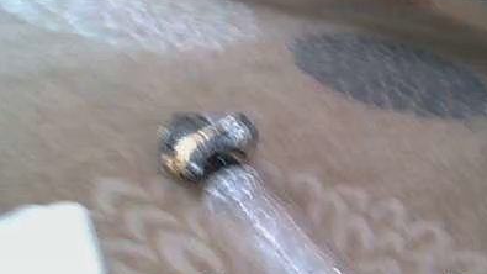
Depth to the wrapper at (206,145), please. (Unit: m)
0.458 metres
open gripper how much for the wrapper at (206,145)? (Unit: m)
0.094 metres
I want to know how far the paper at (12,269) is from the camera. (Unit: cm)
32.2 centimetres
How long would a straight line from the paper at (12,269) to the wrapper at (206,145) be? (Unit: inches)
7.6 inches
